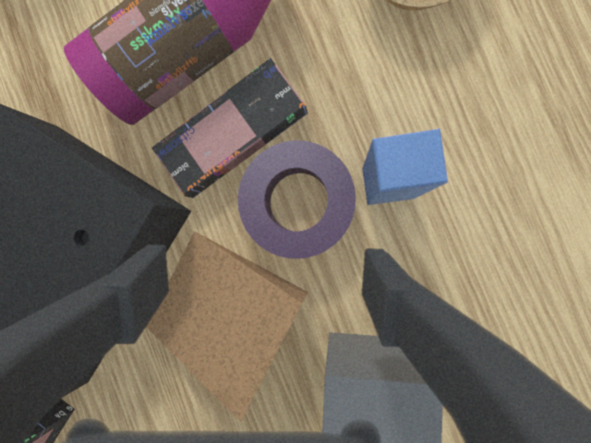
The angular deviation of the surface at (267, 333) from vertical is 64 deg.
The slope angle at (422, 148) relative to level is 0 deg.
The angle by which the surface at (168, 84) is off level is 80 deg.
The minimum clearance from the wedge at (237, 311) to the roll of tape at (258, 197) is 1.1 centimeters.
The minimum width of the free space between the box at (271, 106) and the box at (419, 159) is 4.2 centimeters.
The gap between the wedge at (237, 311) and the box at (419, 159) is 5.7 centimeters.
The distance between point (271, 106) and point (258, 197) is 4.9 centimeters.
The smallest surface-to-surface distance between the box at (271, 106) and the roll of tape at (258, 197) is 0.7 centimeters.
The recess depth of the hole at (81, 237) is 0.6 centimeters.
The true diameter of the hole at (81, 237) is 0.8 centimeters.
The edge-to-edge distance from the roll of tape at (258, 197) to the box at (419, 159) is 0.6 centimeters.
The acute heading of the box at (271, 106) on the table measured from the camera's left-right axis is 35 deg.
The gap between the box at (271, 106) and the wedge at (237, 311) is 1.8 centimeters.
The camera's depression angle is 83 deg.
